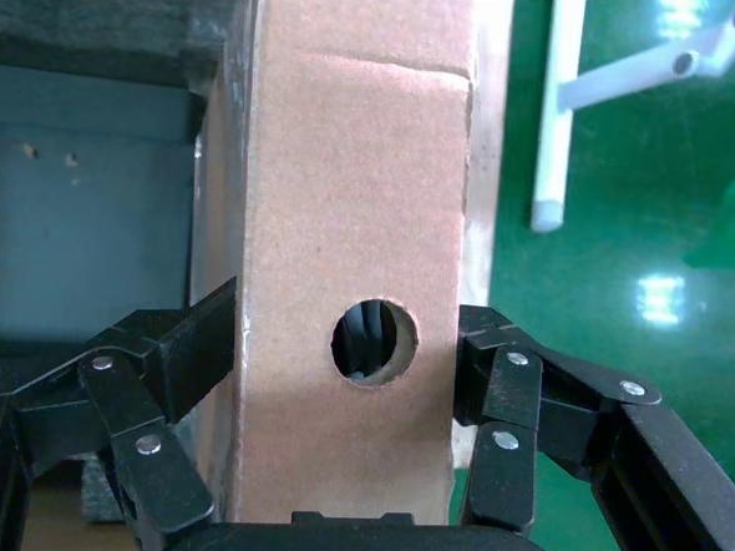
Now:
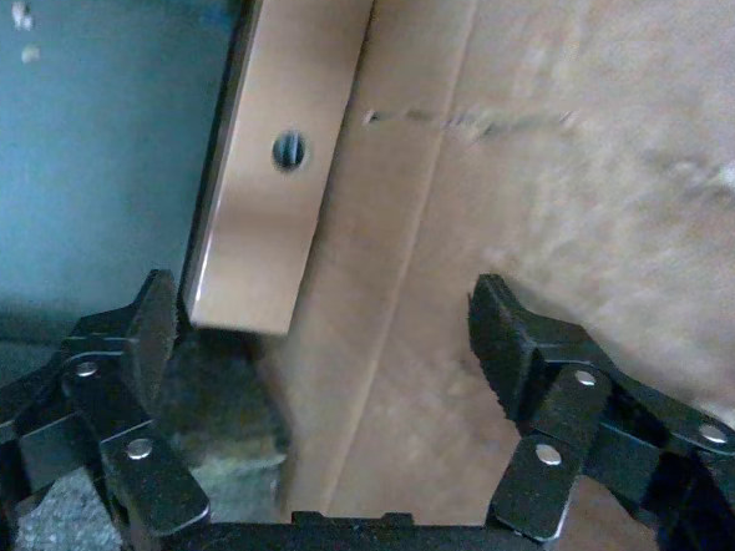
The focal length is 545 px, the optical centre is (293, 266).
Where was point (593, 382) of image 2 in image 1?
on the gripper
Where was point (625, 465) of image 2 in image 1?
on the gripper
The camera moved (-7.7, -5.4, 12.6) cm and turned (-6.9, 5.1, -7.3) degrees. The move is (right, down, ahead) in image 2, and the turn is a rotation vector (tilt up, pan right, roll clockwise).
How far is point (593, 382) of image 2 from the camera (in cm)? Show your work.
Match in image 1: it moves with the camera, so can't triangulate
Estimated depth ≈ 10.5 cm
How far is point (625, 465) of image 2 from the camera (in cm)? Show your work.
Match in image 1: it moves with the camera, so can't triangulate
Estimated depth ≈ 10.0 cm
